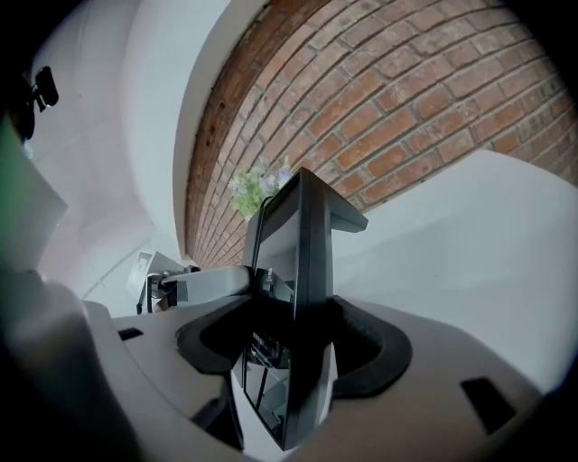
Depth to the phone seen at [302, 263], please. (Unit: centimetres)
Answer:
9.5
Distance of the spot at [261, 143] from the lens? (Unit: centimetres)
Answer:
41.7
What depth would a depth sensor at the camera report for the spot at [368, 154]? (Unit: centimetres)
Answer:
29.9
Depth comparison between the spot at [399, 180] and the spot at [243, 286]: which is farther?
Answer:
spot at [399, 180]
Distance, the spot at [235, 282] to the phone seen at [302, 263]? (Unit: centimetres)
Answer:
5.9
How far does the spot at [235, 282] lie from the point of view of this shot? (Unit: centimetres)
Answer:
10.4
